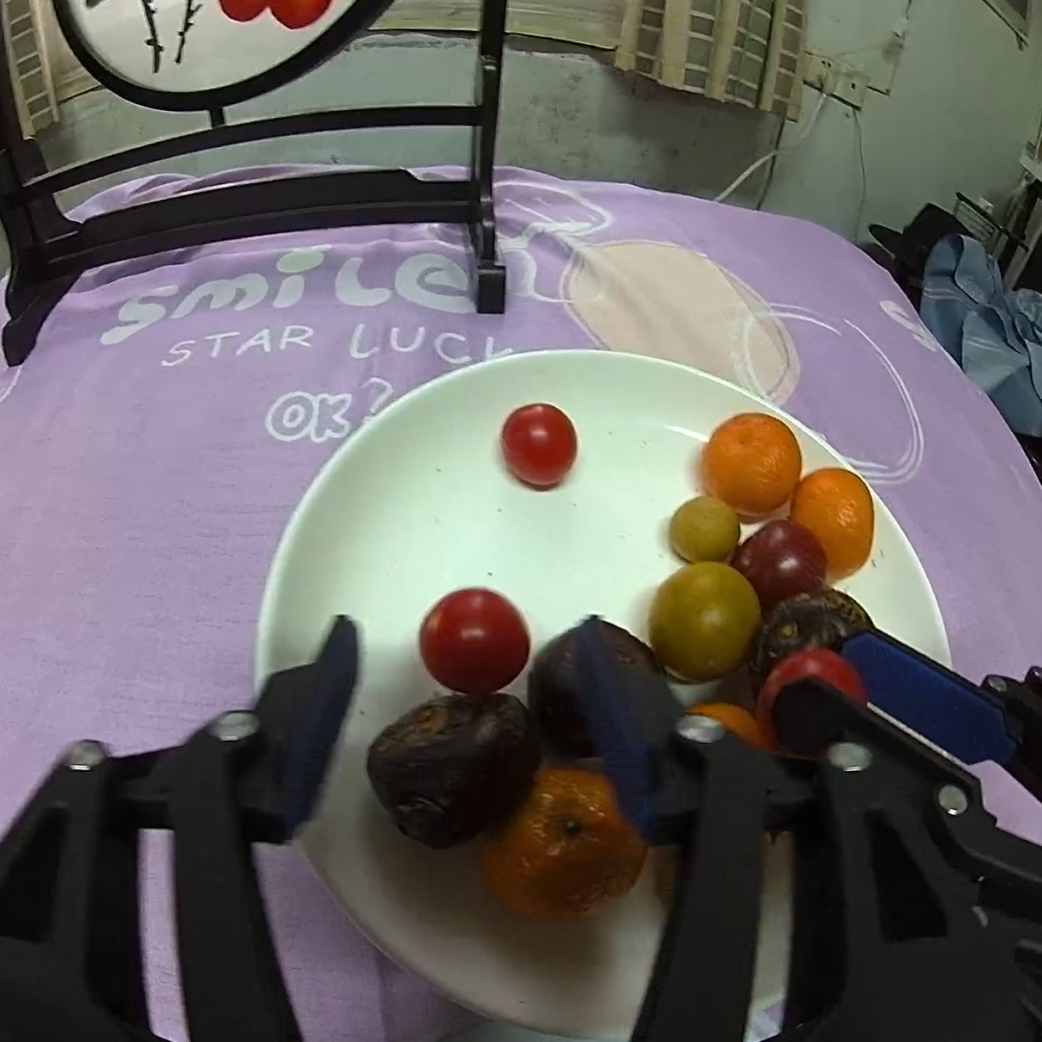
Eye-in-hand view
Between the purple cloth and the cherry tomato @ (476,645), the greater distance from the camera belongs to the purple cloth.
The cherry tomato @ (476,645) measures 0.027 meters across.
The white plate @ (414,514) lies at roughly 0.191 meters from the camera.
